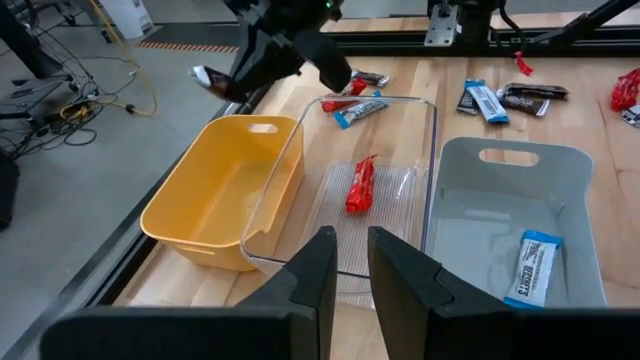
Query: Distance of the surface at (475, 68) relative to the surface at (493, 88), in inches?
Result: 2.7 in
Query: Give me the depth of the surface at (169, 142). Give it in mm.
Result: 2131 mm
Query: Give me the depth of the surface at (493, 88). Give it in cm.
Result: 53.1 cm
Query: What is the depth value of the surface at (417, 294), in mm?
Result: 64 mm
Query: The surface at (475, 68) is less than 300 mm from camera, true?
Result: No
